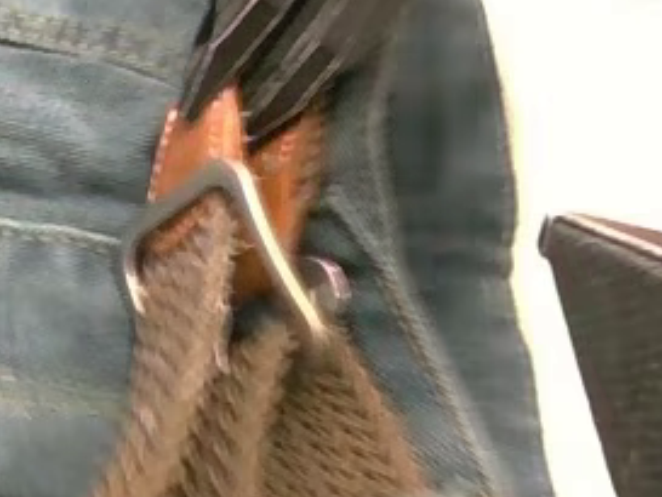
depth to the spot at column 331, row 406 = 7 inches
the spot at column 170, row 294 range from camera = 7 inches
farthest of the spot at column 561, row 258 and the spot at column 258, row 406 = the spot at column 258, row 406
which farther the spot at column 52, row 214 or the spot at column 139, row 483 = the spot at column 52, row 214
the spot at column 457, row 340 camera distance = 9 inches
